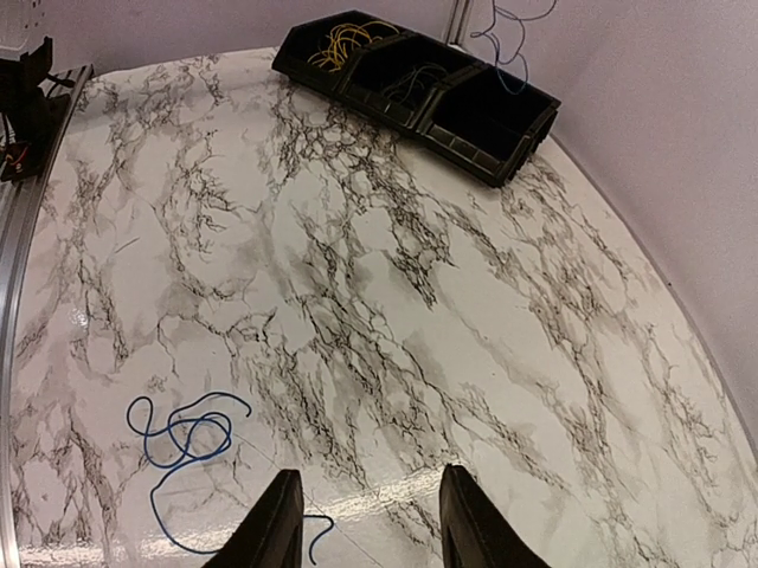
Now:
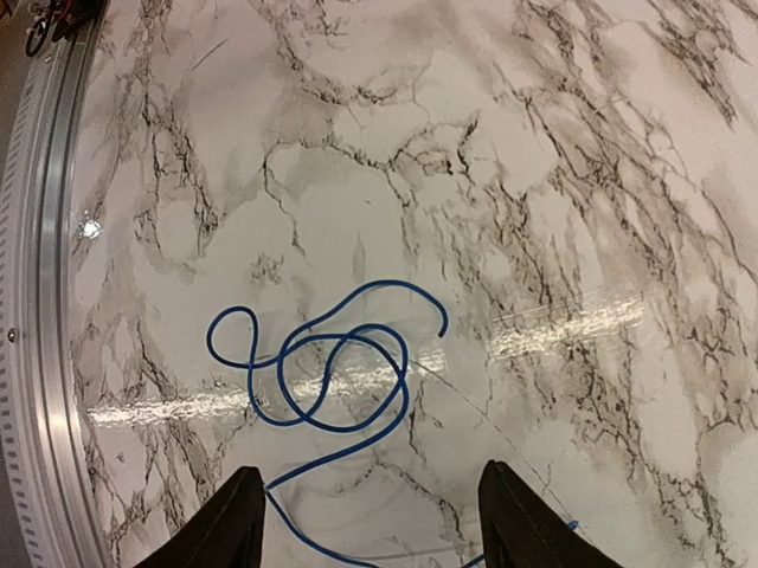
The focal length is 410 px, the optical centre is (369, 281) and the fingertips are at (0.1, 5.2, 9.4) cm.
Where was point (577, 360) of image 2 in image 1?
[322, 434]
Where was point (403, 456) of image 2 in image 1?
[230, 485]
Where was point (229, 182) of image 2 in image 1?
[136, 332]
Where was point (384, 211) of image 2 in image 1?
[222, 358]
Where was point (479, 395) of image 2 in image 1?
[269, 452]
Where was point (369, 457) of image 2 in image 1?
[211, 486]
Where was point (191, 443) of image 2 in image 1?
[101, 483]
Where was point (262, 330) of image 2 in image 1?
[154, 416]
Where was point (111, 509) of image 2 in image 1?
[30, 537]
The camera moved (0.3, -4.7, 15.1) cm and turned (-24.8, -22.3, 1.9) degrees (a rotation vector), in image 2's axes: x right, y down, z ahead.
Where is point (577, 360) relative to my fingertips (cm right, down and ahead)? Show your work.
Same point in image 1: (322, 434)
Lens distortion: too large to triangulate
Depth by eye ≈ 13.9 cm
Right of the camera ≈ 7.8 cm
Down from the camera ≈ 3.0 cm
From the fingertips = (right, down, depth) - fingertips = (7.8, 3.0, 13.9) - (0.1, 5.2, 9.4) = (7.7, -2.2, 4.5) cm
Between the fingers? no
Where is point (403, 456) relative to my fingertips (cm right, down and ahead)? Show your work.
Same point in image 1: (230, 485)
Lens distortion: too large to triangulate
Depth by eye ≈ 14.8 cm
Right of the camera ≈ 1.3 cm
Down from the camera ≈ 6.8 cm
From the fingertips = (right, down, depth) - fingertips = (1.3, 6.8, 14.8) - (0.1, 5.2, 9.4) = (1.2, 1.6, 5.4) cm
Between the fingers? no
